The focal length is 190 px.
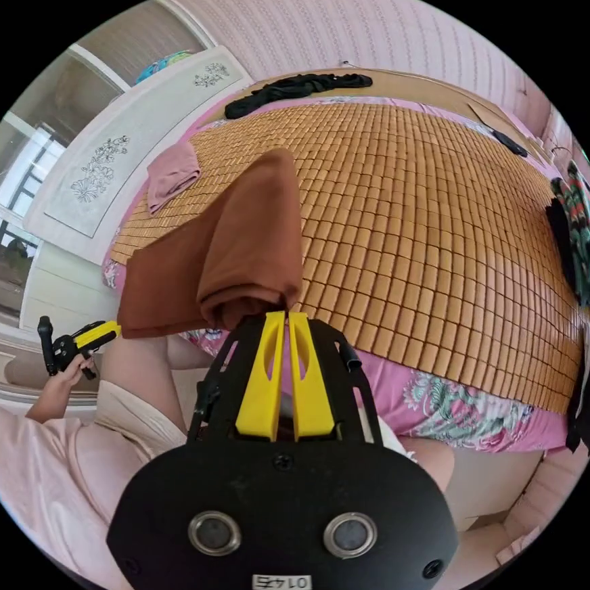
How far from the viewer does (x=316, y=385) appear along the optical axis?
7.0cm

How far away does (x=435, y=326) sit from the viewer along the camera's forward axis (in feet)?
0.717

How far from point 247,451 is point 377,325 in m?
0.238

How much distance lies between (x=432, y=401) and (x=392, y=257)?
0.213 meters

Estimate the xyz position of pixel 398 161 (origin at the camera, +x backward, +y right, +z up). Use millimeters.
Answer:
(-326, 226, 295)

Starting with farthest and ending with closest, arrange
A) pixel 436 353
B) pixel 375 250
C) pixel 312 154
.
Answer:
pixel 312 154
pixel 375 250
pixel 436 353

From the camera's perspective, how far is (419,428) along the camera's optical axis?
0.191m

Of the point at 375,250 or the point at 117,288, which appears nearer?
the point at 375,250

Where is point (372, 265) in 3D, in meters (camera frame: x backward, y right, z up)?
(-0.270, 0.115, 0.045)

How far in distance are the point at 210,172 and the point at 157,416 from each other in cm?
65.2

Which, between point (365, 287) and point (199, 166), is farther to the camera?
point (199, 166)

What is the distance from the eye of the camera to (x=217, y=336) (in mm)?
307

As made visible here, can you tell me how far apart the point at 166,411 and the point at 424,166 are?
714mm

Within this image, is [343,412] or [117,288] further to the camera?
[117,288]

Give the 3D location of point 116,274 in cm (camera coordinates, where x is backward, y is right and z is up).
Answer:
(-52.1, -66.7, 9.6)

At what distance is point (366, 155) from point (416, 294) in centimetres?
33.7

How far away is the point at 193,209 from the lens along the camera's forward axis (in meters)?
0.445

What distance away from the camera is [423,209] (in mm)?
277

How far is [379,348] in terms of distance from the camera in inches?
9.19

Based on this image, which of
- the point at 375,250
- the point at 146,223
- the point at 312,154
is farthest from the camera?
the point at 146,223

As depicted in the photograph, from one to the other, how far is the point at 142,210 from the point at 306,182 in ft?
2.289

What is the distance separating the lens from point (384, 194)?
307mm

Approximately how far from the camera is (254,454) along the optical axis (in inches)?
1.62
